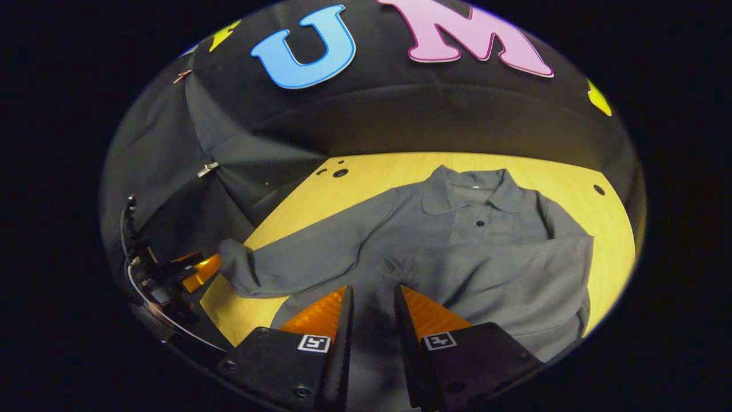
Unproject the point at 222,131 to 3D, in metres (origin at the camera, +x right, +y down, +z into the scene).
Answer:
(-0.627, -0.391, 0.533)

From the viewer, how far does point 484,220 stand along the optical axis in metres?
0.29

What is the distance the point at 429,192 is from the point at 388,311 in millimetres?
286

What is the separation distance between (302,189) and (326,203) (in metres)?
0.18

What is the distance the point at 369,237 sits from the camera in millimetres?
343

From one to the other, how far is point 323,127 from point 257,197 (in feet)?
1.62

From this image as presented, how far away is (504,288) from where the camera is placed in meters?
0.17

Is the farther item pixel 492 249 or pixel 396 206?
pixel 396 206

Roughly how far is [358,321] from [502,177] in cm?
43.4

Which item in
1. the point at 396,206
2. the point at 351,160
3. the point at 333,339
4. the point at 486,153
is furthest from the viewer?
the point at 351,160

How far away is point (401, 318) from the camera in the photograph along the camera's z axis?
0.09 m

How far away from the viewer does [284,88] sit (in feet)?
1.31

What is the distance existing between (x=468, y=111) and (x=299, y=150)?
0.63 metres

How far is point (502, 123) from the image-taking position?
0.33 m

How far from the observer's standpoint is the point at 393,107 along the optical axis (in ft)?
1.37

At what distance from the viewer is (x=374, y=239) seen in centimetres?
33.4

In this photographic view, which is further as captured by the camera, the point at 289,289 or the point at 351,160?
the point at 351,160

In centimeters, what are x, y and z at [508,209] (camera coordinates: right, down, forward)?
(27.6, -0.3, 28.2)

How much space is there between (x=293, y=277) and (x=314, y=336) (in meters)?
0.26

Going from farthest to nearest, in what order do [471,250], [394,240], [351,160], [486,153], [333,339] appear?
[351,160] → [486,153] → [394,240] → [471,250] → [333,339]

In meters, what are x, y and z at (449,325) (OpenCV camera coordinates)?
(0.046, 0.073, 0.076)

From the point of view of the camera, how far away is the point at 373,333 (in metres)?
0.19

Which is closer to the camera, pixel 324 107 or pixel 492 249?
pixel 492 249
